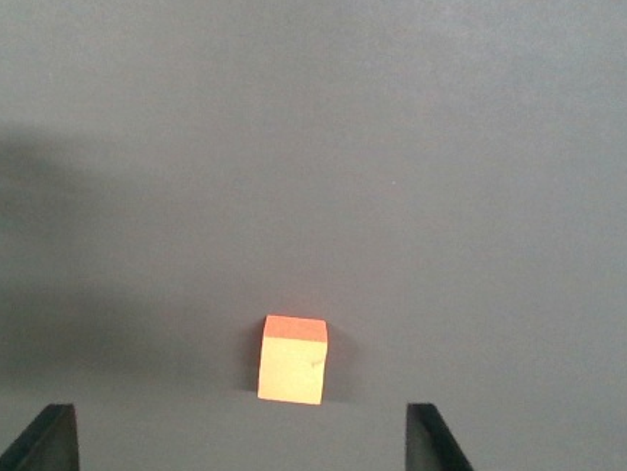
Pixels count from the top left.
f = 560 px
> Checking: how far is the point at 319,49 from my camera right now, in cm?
53.3cm.
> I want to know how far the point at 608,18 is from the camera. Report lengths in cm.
53.6cm.
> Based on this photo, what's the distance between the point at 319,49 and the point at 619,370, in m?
0.445m.
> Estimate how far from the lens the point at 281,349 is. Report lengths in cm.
52.9cm.
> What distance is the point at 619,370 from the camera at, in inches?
23.6in.
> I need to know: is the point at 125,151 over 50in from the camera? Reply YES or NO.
NO.
